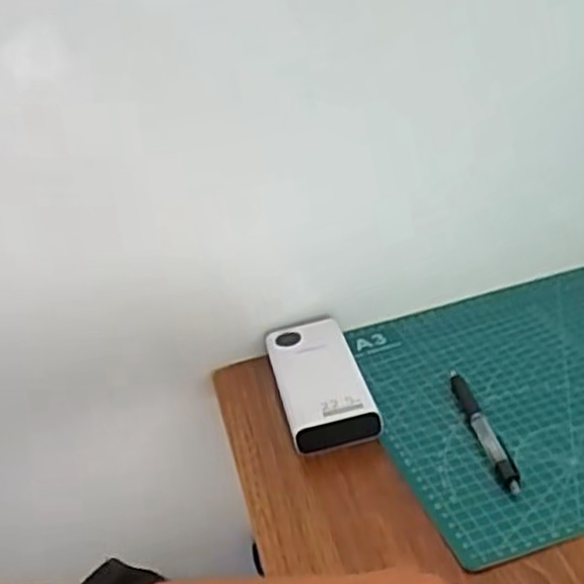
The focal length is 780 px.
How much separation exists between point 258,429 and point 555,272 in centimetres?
35.0

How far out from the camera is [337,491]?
54.3 centimetres

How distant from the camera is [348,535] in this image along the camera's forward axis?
510 millimetres

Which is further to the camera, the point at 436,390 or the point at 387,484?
the point at 436,390

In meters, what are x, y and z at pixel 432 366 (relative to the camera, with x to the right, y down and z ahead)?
(0.120, 0.064, 0.654)

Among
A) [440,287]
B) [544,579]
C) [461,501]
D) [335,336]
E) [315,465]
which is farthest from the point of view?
[440,287]

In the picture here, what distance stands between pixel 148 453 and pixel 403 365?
0.954ft

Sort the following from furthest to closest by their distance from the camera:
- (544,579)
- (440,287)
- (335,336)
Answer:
(440,287)
(335,336)
(544,579)

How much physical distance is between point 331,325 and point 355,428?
0.449 ft

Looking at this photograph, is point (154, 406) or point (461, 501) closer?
point (461, 501)

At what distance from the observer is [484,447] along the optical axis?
0.55m

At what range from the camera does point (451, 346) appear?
682 mm

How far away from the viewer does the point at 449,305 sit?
2.465ft

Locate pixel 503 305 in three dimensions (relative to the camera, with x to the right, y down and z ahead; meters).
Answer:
(0.202, 0.013, 0.738)

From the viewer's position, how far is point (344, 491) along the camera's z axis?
1.777 feet

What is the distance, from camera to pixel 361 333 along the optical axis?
719 millimetres

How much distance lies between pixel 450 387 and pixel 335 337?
108 millimetres

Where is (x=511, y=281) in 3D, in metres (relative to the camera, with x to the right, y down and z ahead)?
(0.216, -0.009, 0.762)

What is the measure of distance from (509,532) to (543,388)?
0.526 feet

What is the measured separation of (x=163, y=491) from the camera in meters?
0.82

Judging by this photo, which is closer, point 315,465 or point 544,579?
point 544,579

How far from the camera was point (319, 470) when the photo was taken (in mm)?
565
